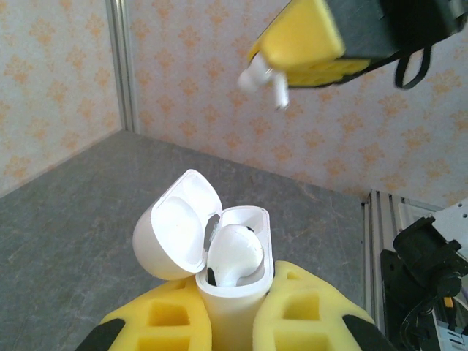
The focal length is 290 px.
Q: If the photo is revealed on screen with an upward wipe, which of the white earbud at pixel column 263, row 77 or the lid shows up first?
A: The lid
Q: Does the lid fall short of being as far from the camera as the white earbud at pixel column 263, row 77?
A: Yes
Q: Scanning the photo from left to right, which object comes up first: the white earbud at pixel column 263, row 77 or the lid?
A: The lid
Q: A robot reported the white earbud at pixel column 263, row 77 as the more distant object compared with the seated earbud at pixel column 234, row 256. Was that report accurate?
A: Yes
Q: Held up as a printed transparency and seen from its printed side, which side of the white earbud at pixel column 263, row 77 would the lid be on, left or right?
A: Left
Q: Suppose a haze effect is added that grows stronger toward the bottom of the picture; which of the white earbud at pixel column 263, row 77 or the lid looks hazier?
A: The lid
